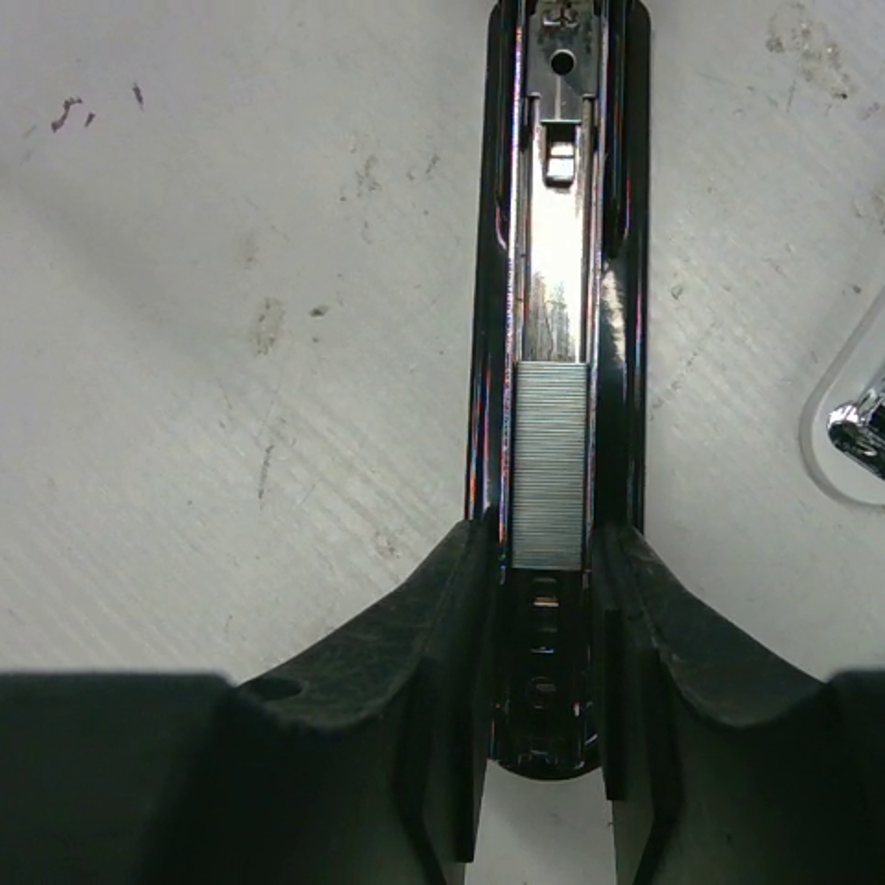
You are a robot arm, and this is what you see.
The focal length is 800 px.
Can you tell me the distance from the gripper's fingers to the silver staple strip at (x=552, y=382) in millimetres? 30
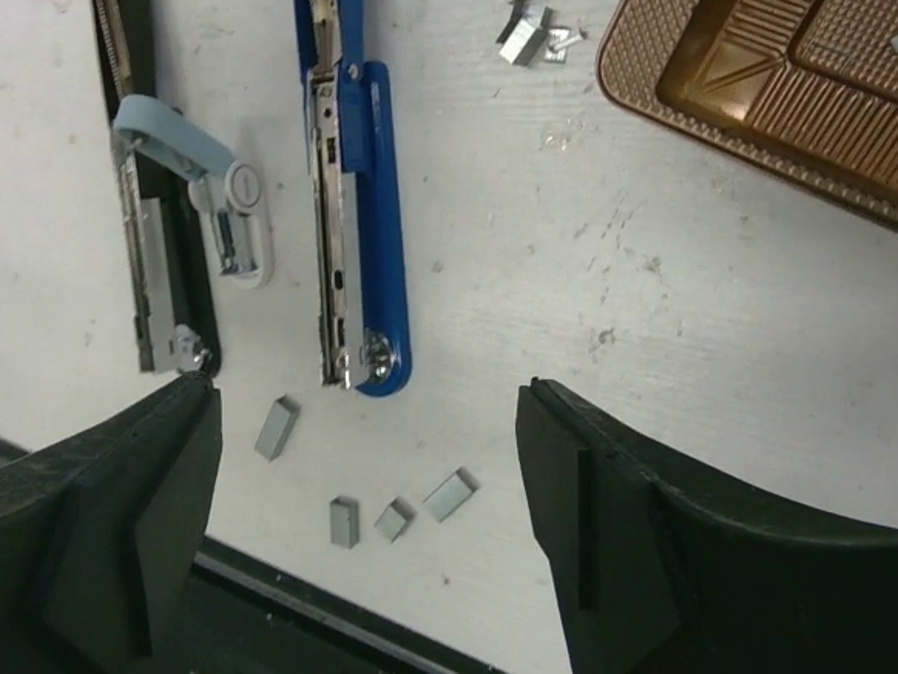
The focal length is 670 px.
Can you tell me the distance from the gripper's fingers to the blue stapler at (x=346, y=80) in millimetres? 168
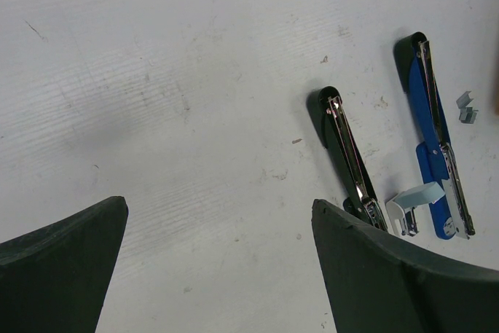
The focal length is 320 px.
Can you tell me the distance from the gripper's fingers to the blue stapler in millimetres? 434
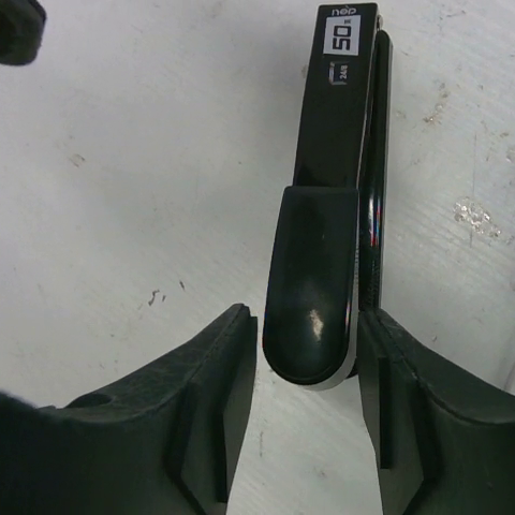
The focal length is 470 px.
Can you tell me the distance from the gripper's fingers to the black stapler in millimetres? 19
